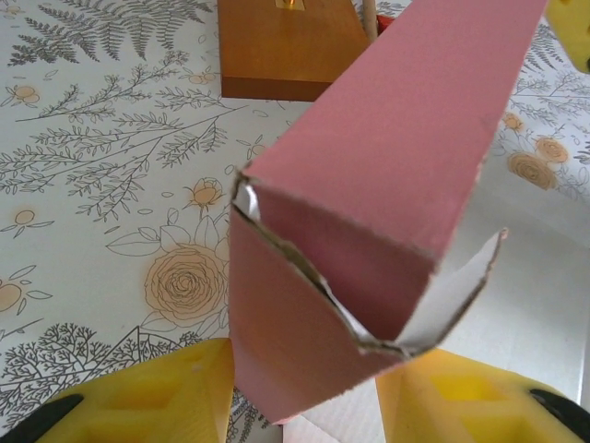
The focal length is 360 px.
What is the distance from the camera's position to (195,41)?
0.917ft

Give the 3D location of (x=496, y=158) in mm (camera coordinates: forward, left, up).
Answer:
(273, -152, 49)

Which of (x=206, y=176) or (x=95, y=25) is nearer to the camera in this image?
(x=206, y=176)

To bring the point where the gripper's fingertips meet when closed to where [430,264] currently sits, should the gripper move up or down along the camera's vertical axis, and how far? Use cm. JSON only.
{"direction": "up", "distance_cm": 2.9}

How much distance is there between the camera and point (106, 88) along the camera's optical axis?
0.777 ft

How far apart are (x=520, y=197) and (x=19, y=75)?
348mm

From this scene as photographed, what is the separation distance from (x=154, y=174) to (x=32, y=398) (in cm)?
12.0

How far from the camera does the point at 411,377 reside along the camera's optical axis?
69 millimetres

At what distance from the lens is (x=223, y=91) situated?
248mm

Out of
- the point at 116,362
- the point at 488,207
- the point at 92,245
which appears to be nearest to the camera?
the point at 116,362

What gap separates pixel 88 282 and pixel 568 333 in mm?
259

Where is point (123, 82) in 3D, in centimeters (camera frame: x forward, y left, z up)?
(24.2, 11.8, 9.5)

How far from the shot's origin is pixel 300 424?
0.509 ft

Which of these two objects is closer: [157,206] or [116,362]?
[116,362]

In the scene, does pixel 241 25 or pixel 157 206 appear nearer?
pixel 157 206

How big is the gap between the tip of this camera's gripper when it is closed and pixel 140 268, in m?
0.12

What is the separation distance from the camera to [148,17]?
0.936 ft

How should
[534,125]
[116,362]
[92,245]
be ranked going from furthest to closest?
[534,125] > [92,245] > [116,362]

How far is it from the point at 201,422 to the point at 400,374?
0.131 feet

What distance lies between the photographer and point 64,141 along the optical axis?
208mm

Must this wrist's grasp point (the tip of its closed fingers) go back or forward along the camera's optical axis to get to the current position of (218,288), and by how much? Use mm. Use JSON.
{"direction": "forward", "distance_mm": 86}

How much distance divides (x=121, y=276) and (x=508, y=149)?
28.7 centimetres

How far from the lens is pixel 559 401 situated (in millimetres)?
60

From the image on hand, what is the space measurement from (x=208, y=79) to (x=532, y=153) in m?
0.26

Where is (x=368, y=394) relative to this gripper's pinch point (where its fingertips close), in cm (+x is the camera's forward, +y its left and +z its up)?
(7.2, -3.1, -4.6)

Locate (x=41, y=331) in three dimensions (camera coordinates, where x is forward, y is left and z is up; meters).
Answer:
(0.155, 0.112, -0.048)

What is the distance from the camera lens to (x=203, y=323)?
170 millimetres
